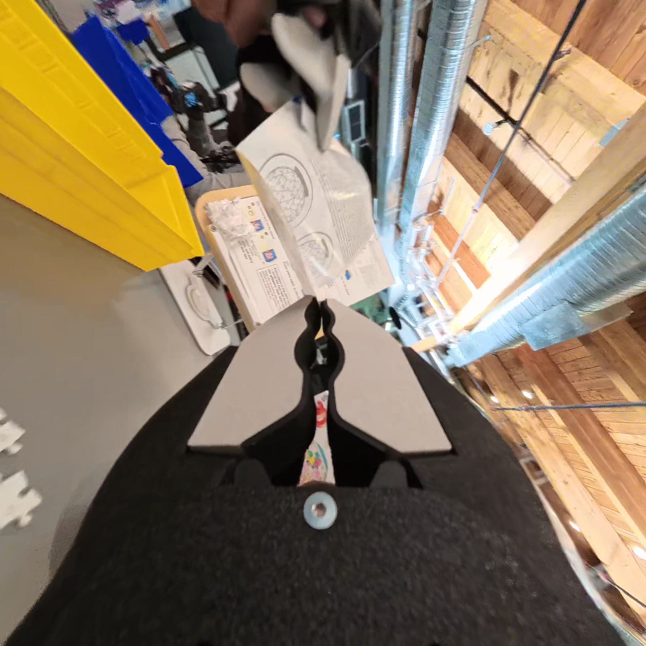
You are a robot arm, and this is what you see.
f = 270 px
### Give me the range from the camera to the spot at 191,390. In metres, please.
0.077 metres.

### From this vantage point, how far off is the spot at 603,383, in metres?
3.073 metres.

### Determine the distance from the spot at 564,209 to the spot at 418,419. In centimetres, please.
284.3 centimetres.

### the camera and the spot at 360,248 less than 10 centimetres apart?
No.

